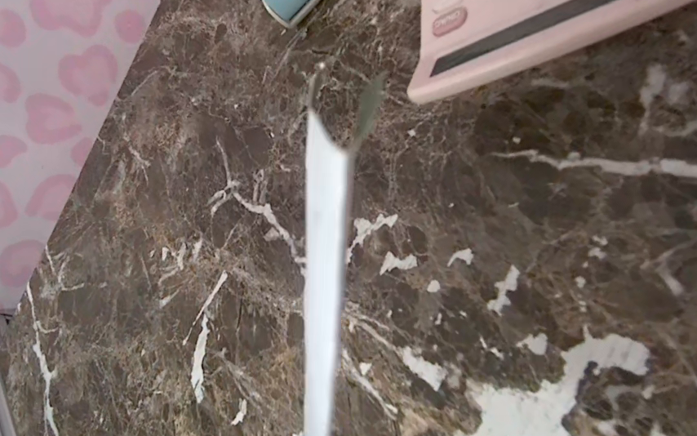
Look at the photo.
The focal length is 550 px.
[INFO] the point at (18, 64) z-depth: 53.3 cm
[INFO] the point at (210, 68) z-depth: 43.2 cm
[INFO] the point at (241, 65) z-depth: 40.5 cm
